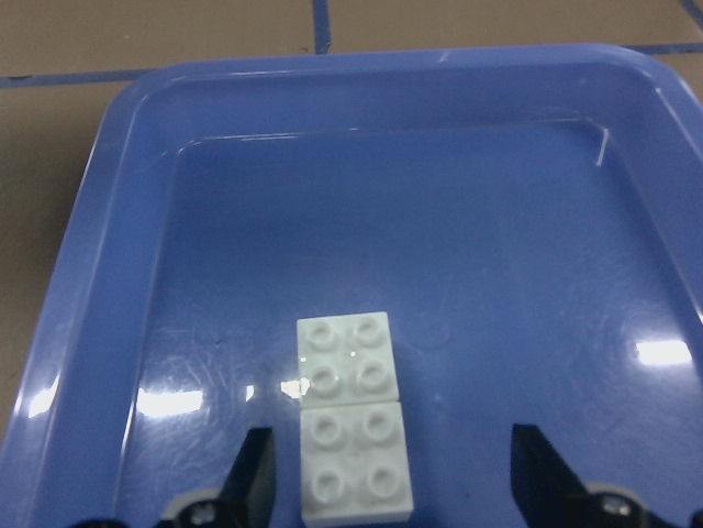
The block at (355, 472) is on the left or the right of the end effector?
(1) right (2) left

2

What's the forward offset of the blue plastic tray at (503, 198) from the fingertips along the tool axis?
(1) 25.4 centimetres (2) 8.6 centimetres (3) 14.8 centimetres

2

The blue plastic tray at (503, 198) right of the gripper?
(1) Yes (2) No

1

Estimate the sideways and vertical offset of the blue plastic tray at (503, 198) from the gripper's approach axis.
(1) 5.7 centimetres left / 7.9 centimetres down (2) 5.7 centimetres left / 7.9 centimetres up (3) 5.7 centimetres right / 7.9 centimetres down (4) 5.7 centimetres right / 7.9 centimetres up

4

